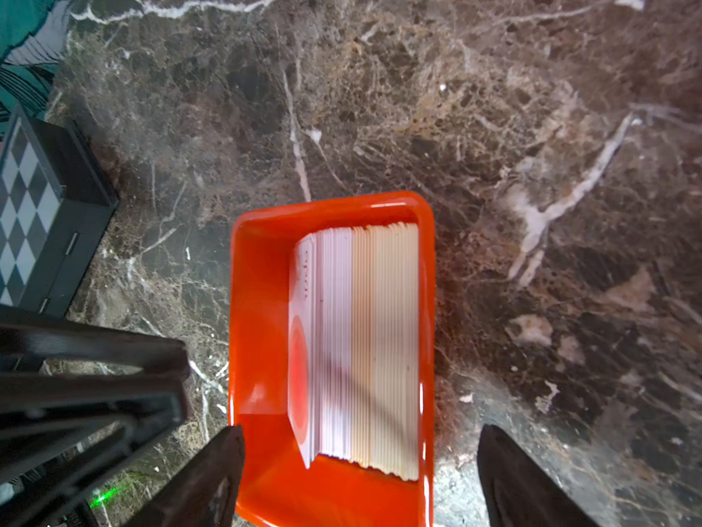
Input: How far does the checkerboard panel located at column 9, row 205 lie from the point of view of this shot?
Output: 277 mm
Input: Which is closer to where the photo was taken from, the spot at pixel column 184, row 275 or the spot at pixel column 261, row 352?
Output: the spot at pixel column 261, row 352
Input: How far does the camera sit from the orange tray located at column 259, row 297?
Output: 148 mm
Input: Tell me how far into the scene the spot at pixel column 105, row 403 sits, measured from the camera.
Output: 83 mm
